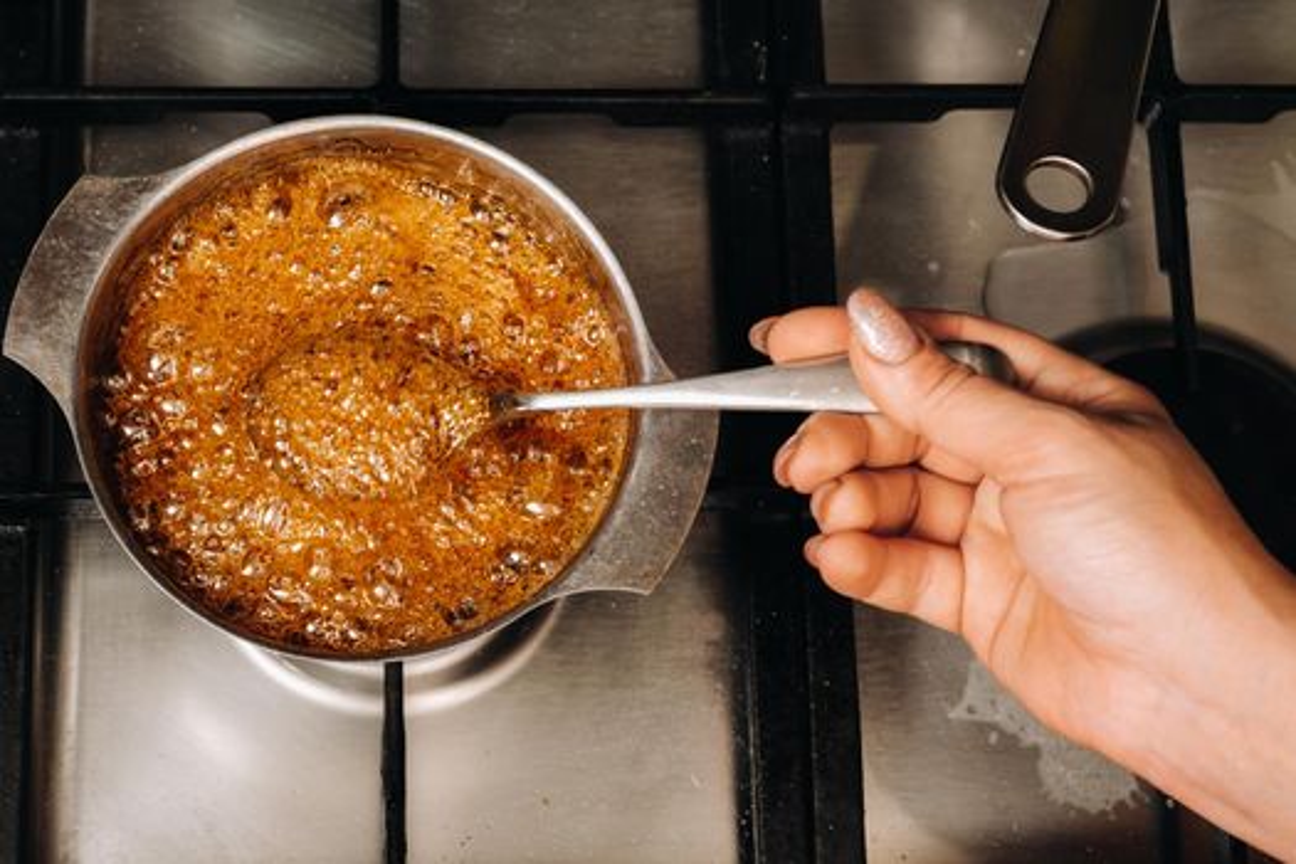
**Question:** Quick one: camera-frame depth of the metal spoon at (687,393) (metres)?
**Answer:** 0.602 metres

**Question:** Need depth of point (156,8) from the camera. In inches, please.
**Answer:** 28.6 inches

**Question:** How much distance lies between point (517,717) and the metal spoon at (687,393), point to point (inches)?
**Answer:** 5.7 inches

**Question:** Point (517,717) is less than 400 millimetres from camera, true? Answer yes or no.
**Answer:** No

